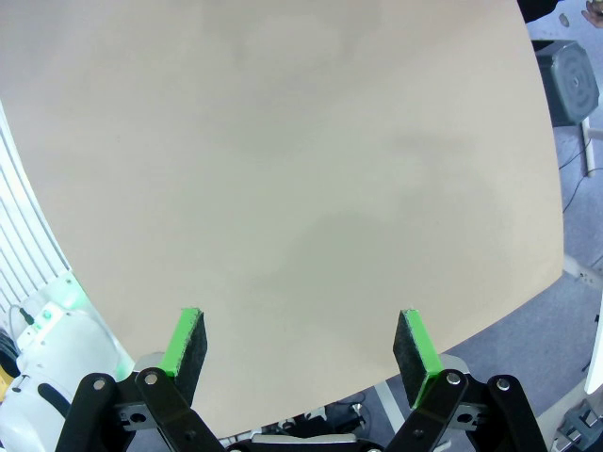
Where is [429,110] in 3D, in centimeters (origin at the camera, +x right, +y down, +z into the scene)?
(12.8, -12.5, 31.6)

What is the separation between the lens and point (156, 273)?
0.326 meters

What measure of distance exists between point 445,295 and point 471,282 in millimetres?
40

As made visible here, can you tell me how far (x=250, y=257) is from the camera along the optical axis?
1.104 feet

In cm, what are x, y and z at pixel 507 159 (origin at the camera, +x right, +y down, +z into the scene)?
(24.1, -8.7, 34.5)

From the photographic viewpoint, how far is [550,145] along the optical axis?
1.142 feet

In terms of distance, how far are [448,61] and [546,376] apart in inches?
99.40

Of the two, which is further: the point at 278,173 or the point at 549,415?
the point at 549,415

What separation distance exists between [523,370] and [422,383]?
2.309m

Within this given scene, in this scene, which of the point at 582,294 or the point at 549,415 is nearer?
the point at 582,294

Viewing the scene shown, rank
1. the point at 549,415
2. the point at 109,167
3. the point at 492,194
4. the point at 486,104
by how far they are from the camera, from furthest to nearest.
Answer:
the point at 549,415 > the point at 492,194 > the point at 486,104 > the point at 109,167

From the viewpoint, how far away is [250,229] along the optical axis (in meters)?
0.328

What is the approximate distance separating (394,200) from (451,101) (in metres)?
0.124

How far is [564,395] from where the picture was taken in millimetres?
2011

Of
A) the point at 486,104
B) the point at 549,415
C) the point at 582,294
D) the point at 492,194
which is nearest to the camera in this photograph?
the point at 486,104

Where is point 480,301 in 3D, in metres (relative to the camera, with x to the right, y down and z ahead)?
(0.236, 0.091, 0.403)

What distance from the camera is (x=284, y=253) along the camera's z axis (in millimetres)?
341

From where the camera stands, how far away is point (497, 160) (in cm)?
34.4

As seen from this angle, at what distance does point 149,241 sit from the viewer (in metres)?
0.315

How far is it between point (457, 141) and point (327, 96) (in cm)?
14.9

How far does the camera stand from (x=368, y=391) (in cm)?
154.8

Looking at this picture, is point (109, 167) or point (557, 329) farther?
point (557, 329)

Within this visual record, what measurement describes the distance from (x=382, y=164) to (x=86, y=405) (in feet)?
1.024
